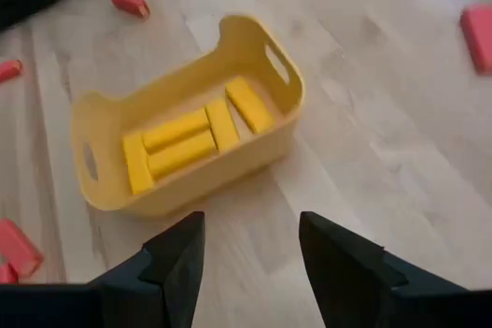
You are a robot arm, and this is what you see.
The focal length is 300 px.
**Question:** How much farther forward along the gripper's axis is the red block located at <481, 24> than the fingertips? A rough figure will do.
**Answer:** About 22 cm along the axis.

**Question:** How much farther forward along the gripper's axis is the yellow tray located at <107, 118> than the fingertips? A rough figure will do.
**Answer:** About 22 cm along the axis.

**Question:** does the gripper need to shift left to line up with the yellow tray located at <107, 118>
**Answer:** yep

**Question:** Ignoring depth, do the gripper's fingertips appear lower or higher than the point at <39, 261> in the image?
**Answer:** In the image, the gripper's fingertips appear higher than the point at <39, 261>.

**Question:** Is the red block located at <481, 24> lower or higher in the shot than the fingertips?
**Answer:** The red block located at <481, 24> is higher in the shot.

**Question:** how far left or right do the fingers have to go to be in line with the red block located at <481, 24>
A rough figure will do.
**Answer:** My estimate is 24 cm to the right.

